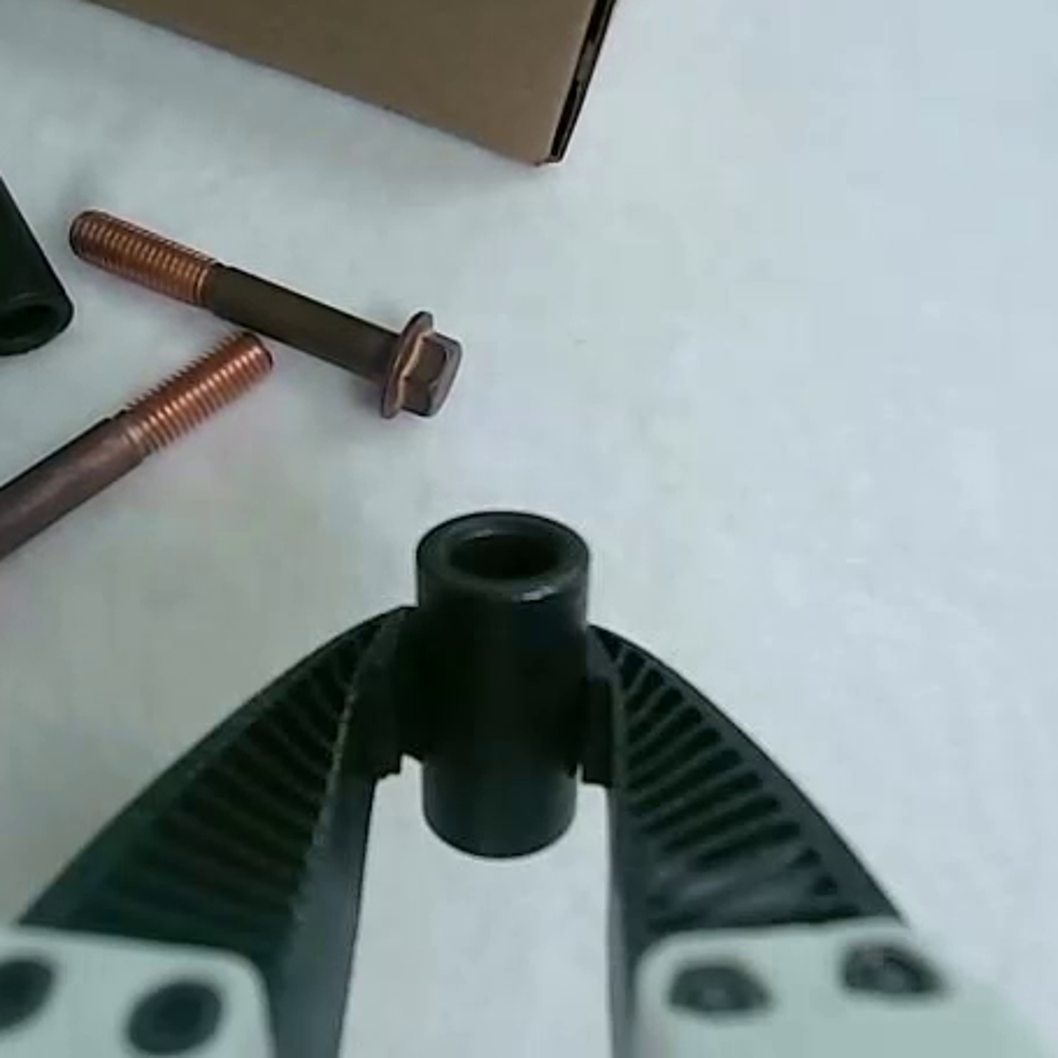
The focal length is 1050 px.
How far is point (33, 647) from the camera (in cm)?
17.5
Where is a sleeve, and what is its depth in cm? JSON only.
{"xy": [501, 640], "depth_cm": 11.8}
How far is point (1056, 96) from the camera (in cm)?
25.1
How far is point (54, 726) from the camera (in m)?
0.172
